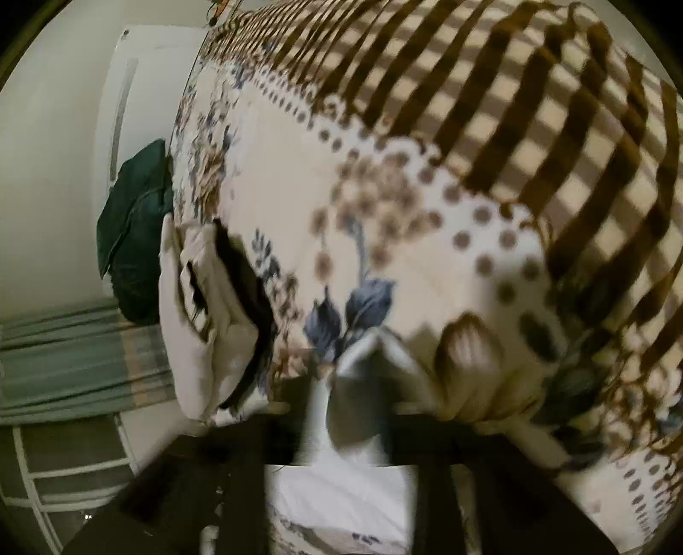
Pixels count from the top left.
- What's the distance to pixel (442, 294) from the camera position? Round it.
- 15 centimetres
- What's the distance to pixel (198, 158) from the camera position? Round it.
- 54 centimetres
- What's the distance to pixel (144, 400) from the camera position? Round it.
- 140 centimetres
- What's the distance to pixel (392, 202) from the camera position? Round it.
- 16 centimetres
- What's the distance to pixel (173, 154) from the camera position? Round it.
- 88 centimetres
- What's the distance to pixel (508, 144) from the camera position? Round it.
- 10 centimetres
